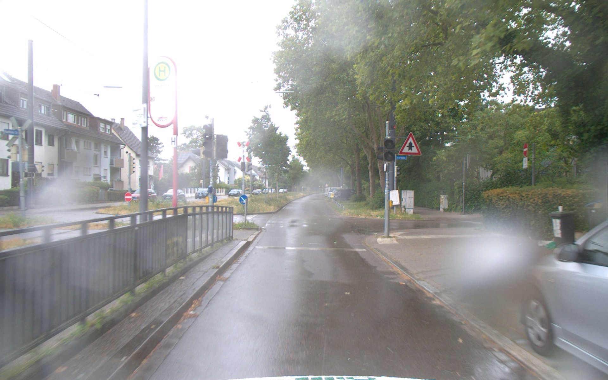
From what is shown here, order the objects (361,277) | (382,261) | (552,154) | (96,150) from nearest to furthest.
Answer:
(361,277) → (382,261) → (552,154) → (96,150)

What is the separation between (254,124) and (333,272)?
2853cm

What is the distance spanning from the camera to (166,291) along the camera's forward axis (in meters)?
6.85

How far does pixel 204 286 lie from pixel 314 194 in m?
24.7

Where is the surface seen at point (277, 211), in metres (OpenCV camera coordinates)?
(-2.12, 1.54, 34.52)

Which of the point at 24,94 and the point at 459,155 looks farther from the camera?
the point at 24,94

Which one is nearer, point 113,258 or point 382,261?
point 113,258

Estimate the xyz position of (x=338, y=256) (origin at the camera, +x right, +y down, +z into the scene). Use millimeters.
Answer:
(686, 1532, 11715)

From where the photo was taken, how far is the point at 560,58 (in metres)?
13.9

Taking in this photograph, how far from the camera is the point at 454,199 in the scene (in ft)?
108

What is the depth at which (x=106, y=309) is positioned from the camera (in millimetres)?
5218

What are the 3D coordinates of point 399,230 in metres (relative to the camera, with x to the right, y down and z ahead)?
(3.34, 1.54, 18.85)

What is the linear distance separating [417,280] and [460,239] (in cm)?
703

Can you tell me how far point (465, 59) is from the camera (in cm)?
908

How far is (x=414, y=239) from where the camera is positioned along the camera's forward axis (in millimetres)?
15722

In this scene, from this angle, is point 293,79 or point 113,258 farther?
point 293,79

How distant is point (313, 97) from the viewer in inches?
1680

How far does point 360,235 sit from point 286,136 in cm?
2069

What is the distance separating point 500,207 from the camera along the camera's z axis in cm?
1772

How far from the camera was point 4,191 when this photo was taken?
4182 centimetres

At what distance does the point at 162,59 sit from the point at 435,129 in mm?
32763

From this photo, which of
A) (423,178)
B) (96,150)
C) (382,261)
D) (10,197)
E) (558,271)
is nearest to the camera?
(558,271)

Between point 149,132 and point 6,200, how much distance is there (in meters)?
32.7
